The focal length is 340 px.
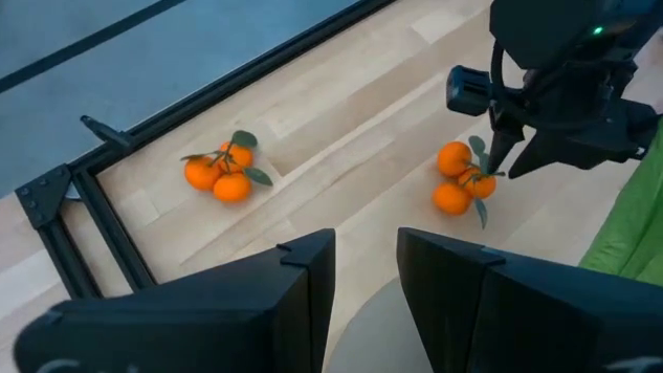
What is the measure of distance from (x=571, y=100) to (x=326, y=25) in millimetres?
371

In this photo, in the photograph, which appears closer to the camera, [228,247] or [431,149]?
[228,247]

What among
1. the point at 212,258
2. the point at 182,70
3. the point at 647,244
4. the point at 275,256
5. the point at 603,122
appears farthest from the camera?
the point at 182,70

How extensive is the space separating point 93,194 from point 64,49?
1456mm

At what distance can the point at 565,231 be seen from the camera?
0.430 meters

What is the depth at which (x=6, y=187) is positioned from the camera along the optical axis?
1183 mm

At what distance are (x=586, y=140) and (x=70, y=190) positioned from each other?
0.520 metres

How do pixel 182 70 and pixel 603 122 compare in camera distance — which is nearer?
pixel 603 122

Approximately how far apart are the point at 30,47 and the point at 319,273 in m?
1.933

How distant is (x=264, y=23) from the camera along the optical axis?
59.95 inches

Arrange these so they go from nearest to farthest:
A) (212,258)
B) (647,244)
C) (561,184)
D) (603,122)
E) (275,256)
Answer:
(275,256), (647,244), (603,122), (212,258), (561,184)

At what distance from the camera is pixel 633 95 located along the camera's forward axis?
1.697 feet

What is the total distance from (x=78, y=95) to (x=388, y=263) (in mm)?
1501

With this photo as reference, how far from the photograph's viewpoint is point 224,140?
451 mm

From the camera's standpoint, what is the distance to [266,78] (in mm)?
491

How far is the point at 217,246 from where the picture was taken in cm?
40.0

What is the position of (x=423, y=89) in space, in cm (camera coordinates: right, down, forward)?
(13.6, -14.3, 50.0)

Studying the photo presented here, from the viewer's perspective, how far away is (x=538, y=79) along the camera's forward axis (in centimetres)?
25.9

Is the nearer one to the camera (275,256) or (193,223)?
(275,256)

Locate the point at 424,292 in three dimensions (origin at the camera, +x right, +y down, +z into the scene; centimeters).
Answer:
(2.5, 2.8, 9.0)

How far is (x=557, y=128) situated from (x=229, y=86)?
38.9 cm

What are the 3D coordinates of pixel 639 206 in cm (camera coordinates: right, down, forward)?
(20.5, 1.4, 22.3)

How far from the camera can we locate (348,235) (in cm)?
41.3
